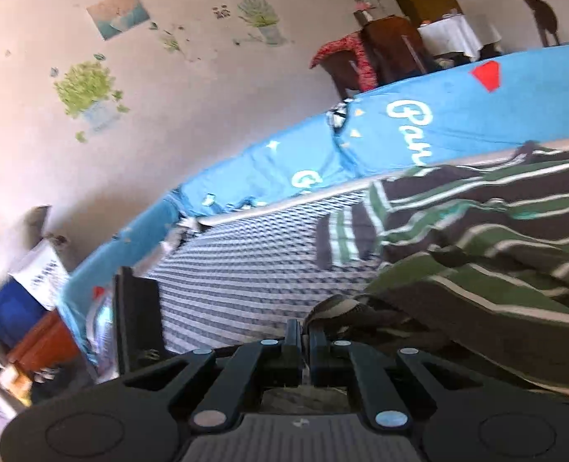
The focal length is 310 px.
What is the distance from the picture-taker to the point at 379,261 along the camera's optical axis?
1.300 ft

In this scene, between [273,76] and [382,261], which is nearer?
[382,261]

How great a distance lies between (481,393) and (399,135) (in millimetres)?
577

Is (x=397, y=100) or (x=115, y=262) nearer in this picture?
(x=397, y=100)

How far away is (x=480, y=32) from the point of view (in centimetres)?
150.8

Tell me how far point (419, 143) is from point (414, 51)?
3.684 feet

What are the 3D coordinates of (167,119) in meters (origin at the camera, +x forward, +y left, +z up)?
(1.513, 0.630, 0.605)

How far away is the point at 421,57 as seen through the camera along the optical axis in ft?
4.24

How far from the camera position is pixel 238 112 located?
1710 mm

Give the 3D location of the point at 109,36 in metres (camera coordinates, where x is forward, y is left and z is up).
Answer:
(1.273, 0.989, 1.112)

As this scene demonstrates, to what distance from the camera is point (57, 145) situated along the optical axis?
3.971 ft

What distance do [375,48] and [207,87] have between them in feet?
3.16

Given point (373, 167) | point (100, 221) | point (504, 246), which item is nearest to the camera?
point (504, 246)

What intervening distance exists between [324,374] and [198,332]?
44.4cm

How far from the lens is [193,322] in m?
0.52

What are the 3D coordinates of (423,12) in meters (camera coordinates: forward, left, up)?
(2.978, -1.739, 2.908)

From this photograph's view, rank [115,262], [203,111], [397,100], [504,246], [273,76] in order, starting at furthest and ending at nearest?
[273,76] → [203,111] → [115,262] → [397,100] → [504,246]

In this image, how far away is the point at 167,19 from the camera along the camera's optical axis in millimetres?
1440

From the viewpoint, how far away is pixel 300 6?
6.272ft

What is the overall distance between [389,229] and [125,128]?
1485 mm

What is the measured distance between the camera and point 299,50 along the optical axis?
6.278 feet

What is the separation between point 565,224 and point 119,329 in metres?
0.41
